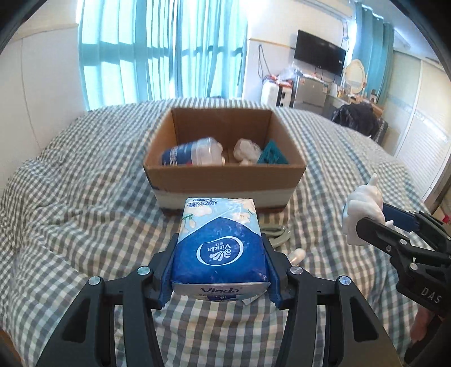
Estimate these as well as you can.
- Give me the width of the blue Vinda tissue pack at pixel (220, 260), please.
- Roughly 5.0 centimetres.
